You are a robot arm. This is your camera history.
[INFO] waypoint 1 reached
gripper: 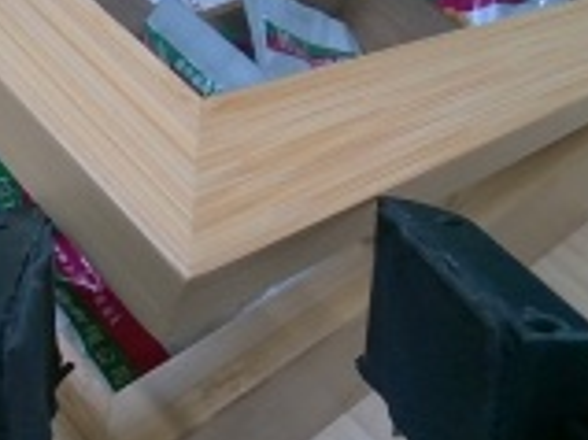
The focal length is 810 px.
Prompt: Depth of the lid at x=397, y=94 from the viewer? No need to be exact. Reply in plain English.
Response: About 14 cm from the camera.

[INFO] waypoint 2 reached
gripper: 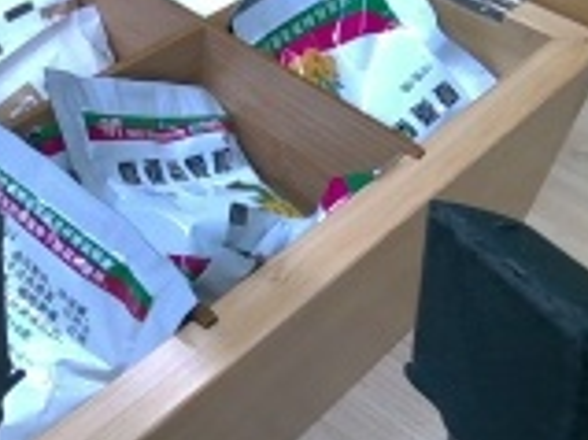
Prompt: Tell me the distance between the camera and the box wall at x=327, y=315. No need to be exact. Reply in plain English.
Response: Approximately 18 cm.

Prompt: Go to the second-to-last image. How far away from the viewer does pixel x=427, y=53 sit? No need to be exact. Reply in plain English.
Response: Estimated at 17 cm.

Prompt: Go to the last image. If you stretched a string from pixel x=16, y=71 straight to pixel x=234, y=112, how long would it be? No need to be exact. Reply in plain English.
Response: roughly 6 cm

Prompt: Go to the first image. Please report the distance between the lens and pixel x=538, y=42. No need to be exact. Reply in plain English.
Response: The depth is 19 cm.

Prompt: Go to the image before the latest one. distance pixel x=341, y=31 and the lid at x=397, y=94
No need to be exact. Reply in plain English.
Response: About 9 cm.

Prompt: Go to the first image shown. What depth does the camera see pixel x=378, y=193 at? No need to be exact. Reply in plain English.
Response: Maybe 11 cm.

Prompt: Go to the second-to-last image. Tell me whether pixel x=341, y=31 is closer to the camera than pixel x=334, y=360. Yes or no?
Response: No

